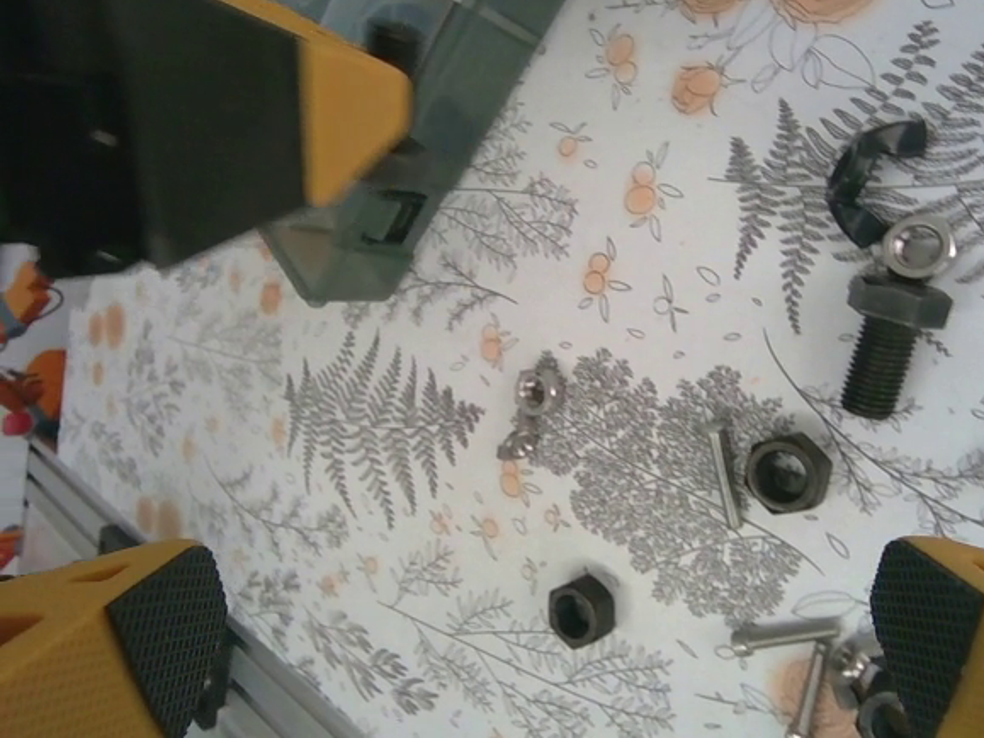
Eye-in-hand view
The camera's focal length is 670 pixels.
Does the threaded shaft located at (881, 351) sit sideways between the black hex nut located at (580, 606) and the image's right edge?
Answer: yes
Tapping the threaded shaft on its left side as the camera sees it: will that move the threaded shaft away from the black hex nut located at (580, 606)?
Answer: yes
